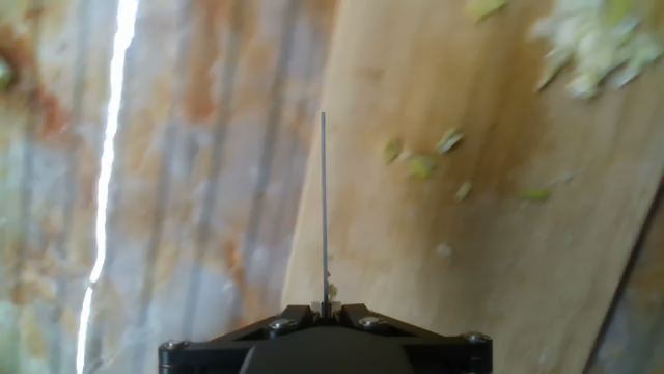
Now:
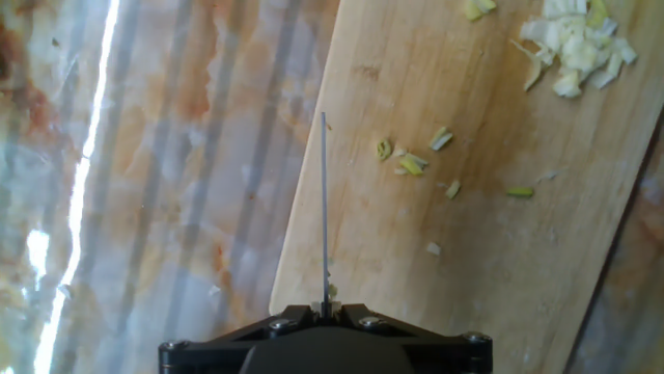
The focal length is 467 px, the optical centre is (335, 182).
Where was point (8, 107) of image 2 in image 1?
[23, 110]
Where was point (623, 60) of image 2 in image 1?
[645, 58]
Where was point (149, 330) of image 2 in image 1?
[169, 322]
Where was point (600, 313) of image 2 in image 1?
[617, 315]
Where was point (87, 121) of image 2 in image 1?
[98, 123]
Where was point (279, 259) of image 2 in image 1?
[289, 257]
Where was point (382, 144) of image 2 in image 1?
[389, 146]
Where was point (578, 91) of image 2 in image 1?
[596, 90]
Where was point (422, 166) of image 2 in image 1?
[431, 168]
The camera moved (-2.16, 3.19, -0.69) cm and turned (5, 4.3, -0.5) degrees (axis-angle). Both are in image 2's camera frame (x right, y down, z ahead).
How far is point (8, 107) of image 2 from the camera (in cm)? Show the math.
In image 1: (23, 110)
Lens distortion: small
With the camera's turn undone = (23, 110) rotated by (-5, -4.3, 0.5) degrees = (-26, 145)
Shift in y = 145 − 107 = 38 px
Pixels from centre = 145 − 182 = -37 px
Depth = (focal length × move down − pixels from centre × move ahead) ÷ shift = (467 × 3.19 − (-37) × (-0.69)) ÷ 38 = (1489.73 − 25.53) ÷ 38 = 1464.2 ÷ 38 = 38.5 cm
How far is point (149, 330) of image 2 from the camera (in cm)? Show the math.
In image 1: (169, 322)
Lens distortion: small
With the camera's turn undone = (169, 322) rotated by (-5, -4.3, 0.5) degrees = (121, 371)
Shift in y = 371 − 330 = 41 px
Pixels from centre = 371 − 182 = 189 px
Depth = (focal length × move down − pixels from centre × move ahead) ÷ shift = (467 × 3.19 − 189 × (-0.69)) ÷ 41 = (1489.73 − (-130.41)) ÷ 41 = 1620.14 ÷ 41 = 39.5 cm
